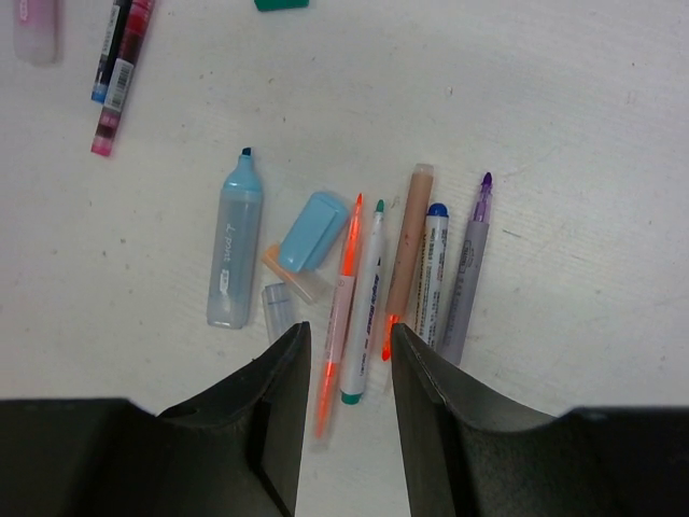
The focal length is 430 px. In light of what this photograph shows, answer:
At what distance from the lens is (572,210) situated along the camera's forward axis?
216mm

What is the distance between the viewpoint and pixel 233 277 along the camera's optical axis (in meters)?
0.24

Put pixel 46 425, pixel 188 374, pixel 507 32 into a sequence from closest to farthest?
pixel 46 425, pixel 507 32, pixel 188 374

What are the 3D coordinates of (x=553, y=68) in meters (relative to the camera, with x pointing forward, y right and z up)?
(0.216, 0.103, 0.101)

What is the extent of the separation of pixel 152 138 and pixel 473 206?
19.5 cm

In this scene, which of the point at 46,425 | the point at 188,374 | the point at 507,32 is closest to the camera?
the point at 46,425

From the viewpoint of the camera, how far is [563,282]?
0.22 m

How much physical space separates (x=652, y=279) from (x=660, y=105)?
0.285 ft

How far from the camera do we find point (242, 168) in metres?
0.24

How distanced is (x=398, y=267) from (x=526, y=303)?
6.9cm

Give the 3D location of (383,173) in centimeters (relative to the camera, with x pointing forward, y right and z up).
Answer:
(23.2, 1.7, 5.0)

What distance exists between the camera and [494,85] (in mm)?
221

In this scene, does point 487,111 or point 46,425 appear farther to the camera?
point 487,111

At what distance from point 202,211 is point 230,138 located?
0.05 metres

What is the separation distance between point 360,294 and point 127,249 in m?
0.15

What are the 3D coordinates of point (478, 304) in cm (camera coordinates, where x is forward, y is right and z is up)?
(22.5, 6.7, -2.1)

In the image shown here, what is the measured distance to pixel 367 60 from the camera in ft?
0.76

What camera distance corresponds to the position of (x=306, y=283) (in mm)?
238

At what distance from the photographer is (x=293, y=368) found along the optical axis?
0.370 ft

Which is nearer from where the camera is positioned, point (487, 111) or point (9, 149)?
point (487, 111)

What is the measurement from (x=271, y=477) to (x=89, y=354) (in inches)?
9.32

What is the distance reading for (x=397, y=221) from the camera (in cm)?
23.2

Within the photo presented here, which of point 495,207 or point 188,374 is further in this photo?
point 188,374
